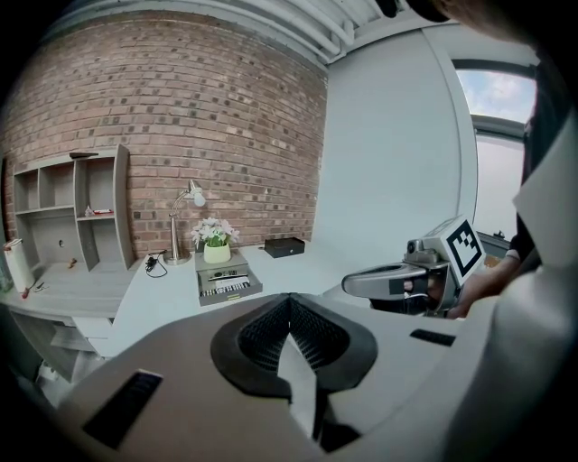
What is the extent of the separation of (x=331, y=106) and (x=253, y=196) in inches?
45.79

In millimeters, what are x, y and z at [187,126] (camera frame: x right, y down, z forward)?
(-551, -567, 554)

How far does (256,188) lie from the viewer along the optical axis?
90.2 cm

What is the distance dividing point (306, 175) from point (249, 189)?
525mm

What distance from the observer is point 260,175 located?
0.89m

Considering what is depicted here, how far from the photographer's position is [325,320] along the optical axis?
0.204 ft

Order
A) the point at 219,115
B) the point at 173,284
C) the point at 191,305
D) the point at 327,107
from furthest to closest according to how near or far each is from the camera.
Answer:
the point at 327,107, the point at 219,115, the point at 173,284, the point at 191,305

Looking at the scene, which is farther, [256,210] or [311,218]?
[311,218]

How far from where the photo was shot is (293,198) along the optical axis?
1098 mm

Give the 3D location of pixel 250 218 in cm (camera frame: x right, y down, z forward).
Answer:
(-24.9, -6.6, 93.1)

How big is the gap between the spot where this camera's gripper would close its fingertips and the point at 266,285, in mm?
497

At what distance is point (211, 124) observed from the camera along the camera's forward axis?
2.049 ft

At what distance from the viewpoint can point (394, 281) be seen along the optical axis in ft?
0.41

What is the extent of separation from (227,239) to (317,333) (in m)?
0.62

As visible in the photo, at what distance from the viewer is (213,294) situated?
0.40 metres

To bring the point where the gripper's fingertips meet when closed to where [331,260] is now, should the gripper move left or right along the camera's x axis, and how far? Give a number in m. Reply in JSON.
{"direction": "right", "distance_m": 0.309}

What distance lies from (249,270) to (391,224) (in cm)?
89.3

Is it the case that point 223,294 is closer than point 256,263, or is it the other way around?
point 223,294

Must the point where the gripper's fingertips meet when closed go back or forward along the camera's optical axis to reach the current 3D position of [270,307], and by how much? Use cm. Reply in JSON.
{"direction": "back", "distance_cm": 3.0}

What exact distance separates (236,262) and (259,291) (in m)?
0.20

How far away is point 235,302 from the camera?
1.416ft

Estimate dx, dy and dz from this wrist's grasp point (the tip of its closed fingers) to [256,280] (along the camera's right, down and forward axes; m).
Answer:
(-0.133, 0.161, 0.424)

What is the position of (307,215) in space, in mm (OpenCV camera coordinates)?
(193, -120, 1239)

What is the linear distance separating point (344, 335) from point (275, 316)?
0.150 ft

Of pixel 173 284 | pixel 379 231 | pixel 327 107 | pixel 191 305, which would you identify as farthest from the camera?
pixel 327 107

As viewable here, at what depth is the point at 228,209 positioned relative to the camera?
0.82 m

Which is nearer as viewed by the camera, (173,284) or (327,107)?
(173,284)
